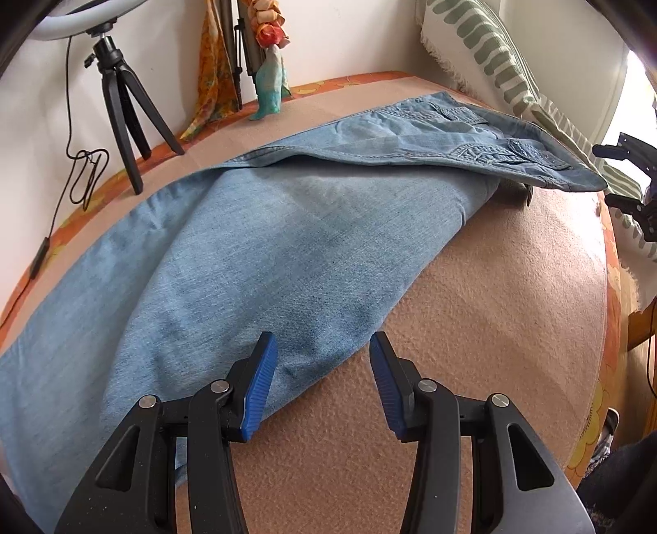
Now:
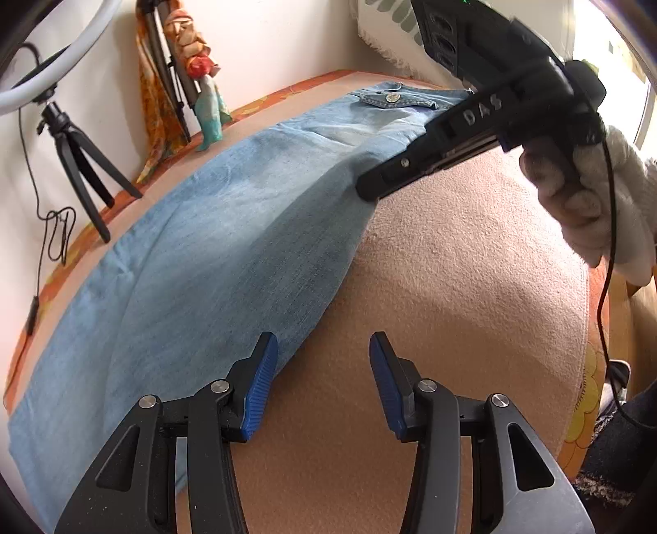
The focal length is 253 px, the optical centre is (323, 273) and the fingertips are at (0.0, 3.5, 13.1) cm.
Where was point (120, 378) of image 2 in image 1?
[136, 344]
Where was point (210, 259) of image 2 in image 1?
[264, 227]
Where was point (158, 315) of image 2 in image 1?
[196, 279]
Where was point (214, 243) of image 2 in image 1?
[270, 211]
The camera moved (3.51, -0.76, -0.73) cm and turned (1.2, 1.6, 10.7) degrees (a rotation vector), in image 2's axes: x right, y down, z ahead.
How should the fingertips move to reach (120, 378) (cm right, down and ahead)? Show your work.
Same point in image 1: (136, 344)
Lens distortion: too large to triangulate
Depth ≈ 11.2 cm
Right of the camera ≈ -13.0 cm
Down from the camera ≈ 6.7 cm
Offset = (right, down, depth) - fingertips = (-13.0, 6.7, 11.2) - (0.0, 3.5, 13.1) = (-13.0, 3.2, -1.9) cm
Between the fingers? no
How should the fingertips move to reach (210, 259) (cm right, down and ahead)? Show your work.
Same point in image 1: (264, 227)
Lens distortion: too large to triangulate
Depth ≈ 17.2 cm
Right of the camera ≈ -8.2 cm
Down from the camera ≈ -1.0 cm
Offset = (right, down, depth) - fingertips = (-8.2, -1.0, 17.2) - (0.0, 3.5, 13.1) = (-8.2, -4.5, 4.1) cm
Between the fingers? no
